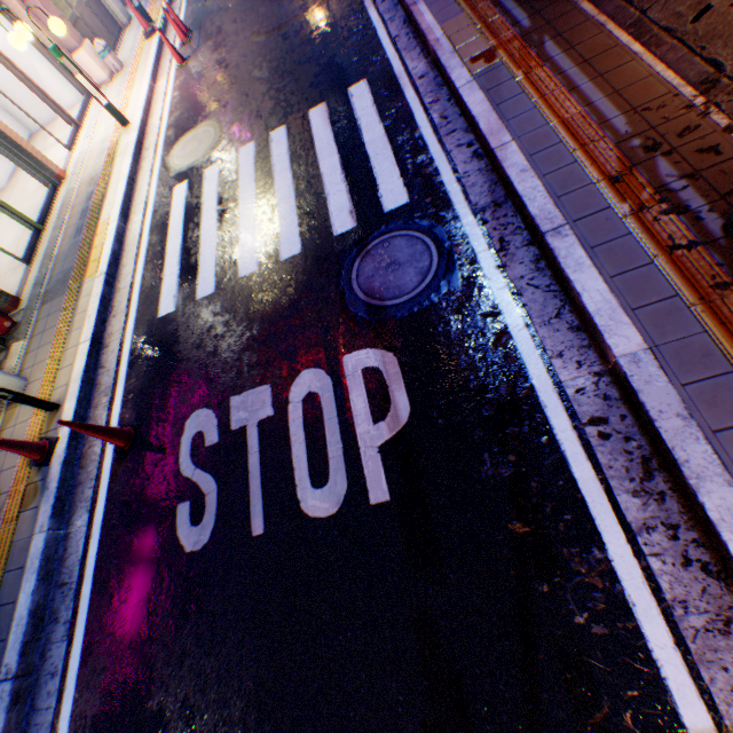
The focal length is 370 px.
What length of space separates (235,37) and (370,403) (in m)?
10.7

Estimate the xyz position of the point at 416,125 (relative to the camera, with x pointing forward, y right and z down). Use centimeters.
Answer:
(514, 70, -338)

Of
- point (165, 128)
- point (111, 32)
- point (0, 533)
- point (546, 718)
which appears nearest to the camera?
point (546, 718)

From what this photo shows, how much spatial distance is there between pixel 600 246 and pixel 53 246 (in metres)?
9.68

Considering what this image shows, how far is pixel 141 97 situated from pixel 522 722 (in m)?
13.3

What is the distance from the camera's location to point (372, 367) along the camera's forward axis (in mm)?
3822

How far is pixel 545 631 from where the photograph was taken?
2.48 m

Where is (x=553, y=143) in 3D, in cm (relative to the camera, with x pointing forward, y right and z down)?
(384, 196, -233)

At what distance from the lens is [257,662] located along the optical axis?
3.09m

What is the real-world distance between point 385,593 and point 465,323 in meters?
2.49

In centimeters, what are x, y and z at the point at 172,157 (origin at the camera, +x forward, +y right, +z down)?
(771, -408, -440)

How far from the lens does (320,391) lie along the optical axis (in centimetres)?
395

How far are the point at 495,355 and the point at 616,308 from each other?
1.00m

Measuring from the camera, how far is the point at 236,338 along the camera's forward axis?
4766 mm

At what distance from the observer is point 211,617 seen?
339cm

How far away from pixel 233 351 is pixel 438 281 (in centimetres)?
269

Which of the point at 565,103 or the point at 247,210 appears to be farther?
the point at 247,210

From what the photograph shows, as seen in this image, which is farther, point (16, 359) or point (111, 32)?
point (111, 32)

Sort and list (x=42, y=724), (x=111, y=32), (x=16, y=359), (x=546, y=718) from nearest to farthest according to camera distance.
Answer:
(x=546, y=718) → (x=42, y=724) → (x=16, y=359) → (x=111, y=32)

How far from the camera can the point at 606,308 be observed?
2.97m

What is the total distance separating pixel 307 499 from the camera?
3502mm

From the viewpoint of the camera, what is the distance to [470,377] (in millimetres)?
3387

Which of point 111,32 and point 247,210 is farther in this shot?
point 111,32
